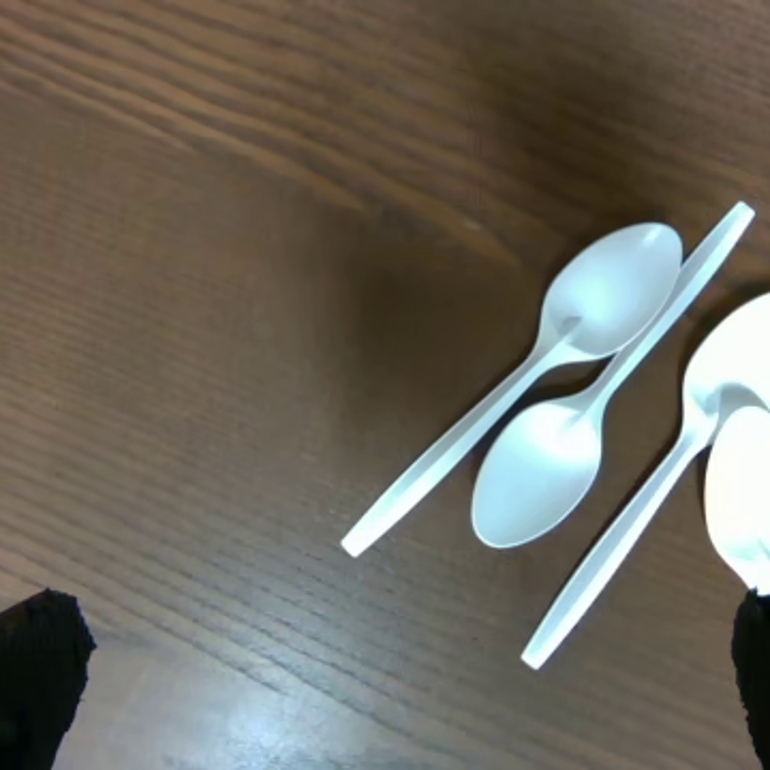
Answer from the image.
<question>Relative to the hand, does the white utensil handle at (608,552) fall on the left or right?</question>
<answer>right</answer>
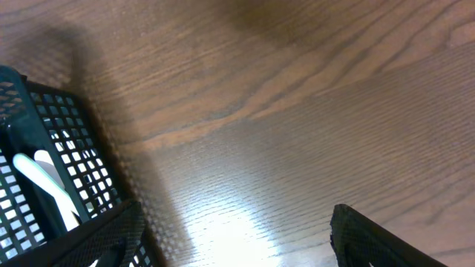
<question>Relative to the hand, does the black basket at (45,122) fall on the left or right?</question>
<answer>left</answer>
